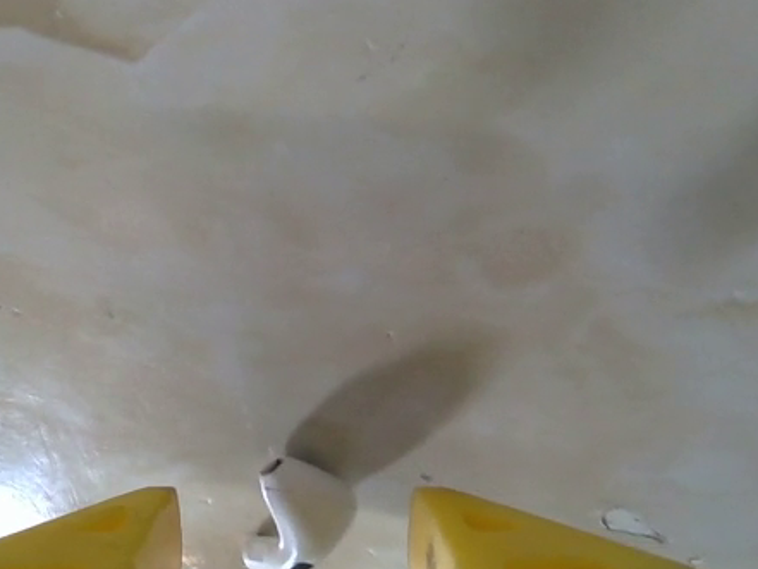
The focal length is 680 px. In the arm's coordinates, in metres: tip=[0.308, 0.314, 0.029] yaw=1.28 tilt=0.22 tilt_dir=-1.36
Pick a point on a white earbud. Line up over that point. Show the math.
White earbud: at (311, 506)
Where the gripper would land: (317, 420)
Gap right in the picture ≈ 0.001 m
Gap up in the picture ≈ -0.012 m
Picture right, in the arm's axes = (cos(yaw), sin(yaw)) = (cos(1.28), sin(1.28)) = (0.287, 0.958)
Picture up, in the arm's axes = (-sin(yaw), cos(yaw)) = (-0.958, 0.287)
Move = gap right × picture right + gap up × picture up = 0.001 × (0.287, 0.958) + (-0.012) × (-0.958, 0.287) = (0.012, -0.002) m
New position = tip + move = (0.308, 0.314) + (0.012, -0.002) = (0.320, 0.312) m
Distance to move = √(0.012² + (-0.002)²) = 0.012 m
Already lined up (within 0.02 m)? 0.012 < 0.02, so yes
